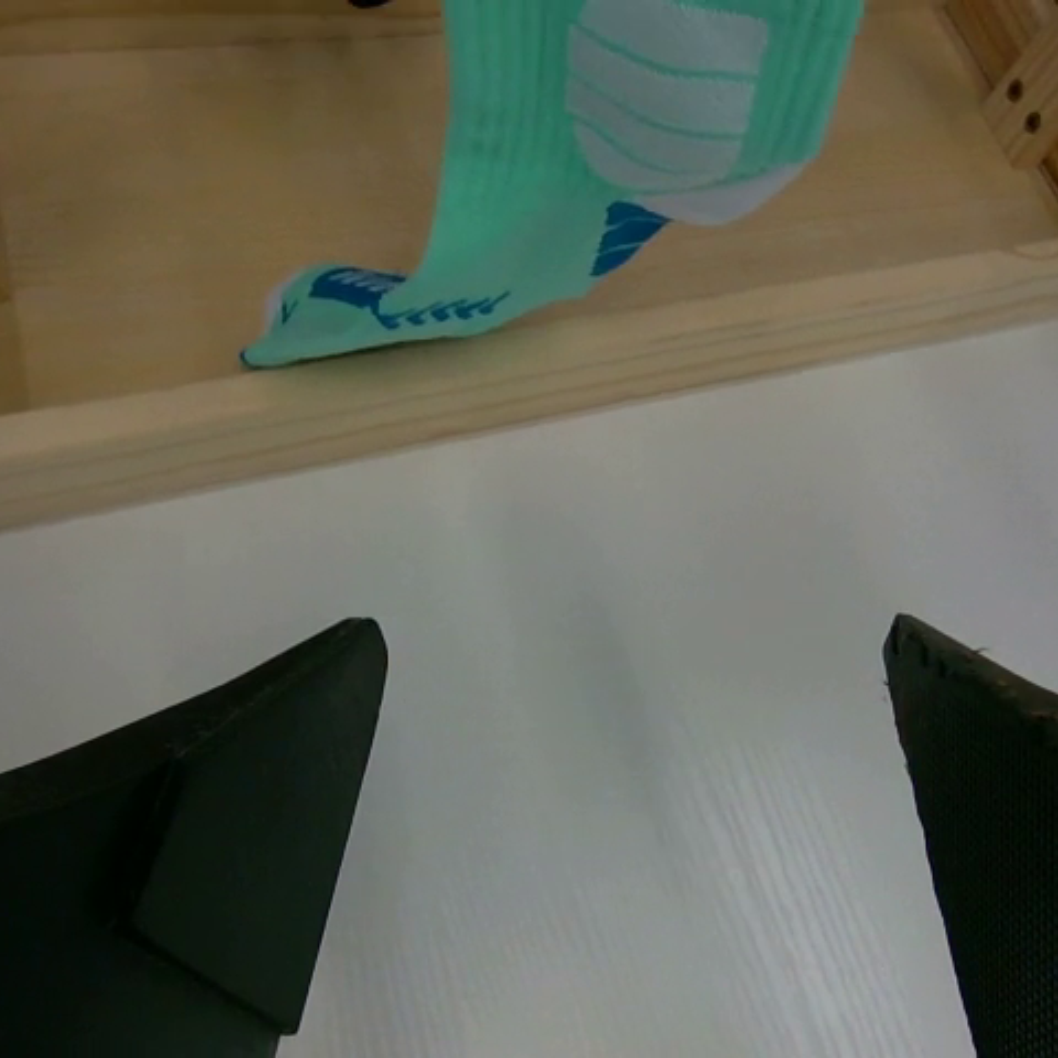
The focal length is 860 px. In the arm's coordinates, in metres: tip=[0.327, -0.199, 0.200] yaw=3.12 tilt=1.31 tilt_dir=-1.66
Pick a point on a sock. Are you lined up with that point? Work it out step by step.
Sock: at (611, 120)
Spot straight below the gripper: (514, 790)
Gap right in the picture: about -0.005 m, ignoring height (the point only appears right of the landing spot because of the viewpoint)
Gap up in the picture: about 0.116 m
Picture right, in the arm's axes = (cos(yaw), sin(yaw)) = (cos(3.12), sin(3.12)) = (-1.000, 0.022)
Picture up, in the arm's axes = (-sin(yaw), cos(yaw)) = (-0.022, -1.000)
Move = gap right * picture right + gap up * picture up = -0.005 * (-1.000, 0.022) + 0.116 * (-0.022, -1.000) = (0.002, -0.116) m
Target = tip + move = (0.327, -0.199) + (0.002, -0.116) = (0.329, -0.315) m
Distance to move = sqrt(0.002^2 + (-0.116)^2) = 0.116 m
Lined up (within 0.02 m)? 0.116 >= 0.02, so no
